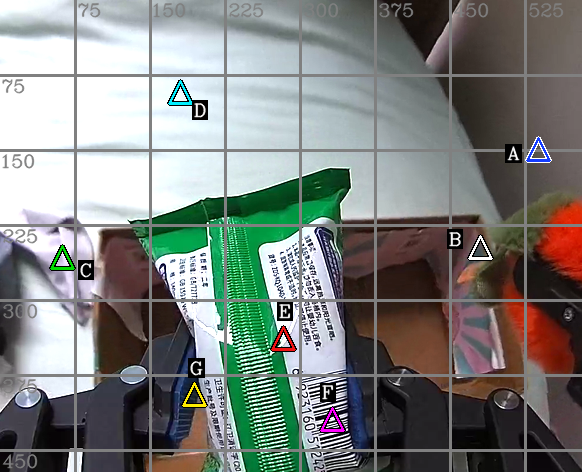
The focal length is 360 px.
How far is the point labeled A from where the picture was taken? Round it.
Approximately 20in.
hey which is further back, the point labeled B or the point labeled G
The point labeled B.
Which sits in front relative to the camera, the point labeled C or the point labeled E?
The point labeled E.
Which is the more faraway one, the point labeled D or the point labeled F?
The point labeled D.
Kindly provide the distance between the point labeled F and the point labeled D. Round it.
Approximately 16in.
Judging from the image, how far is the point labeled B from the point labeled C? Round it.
Approximately 15in.
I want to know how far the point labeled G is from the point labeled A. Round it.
Approximately 26in.
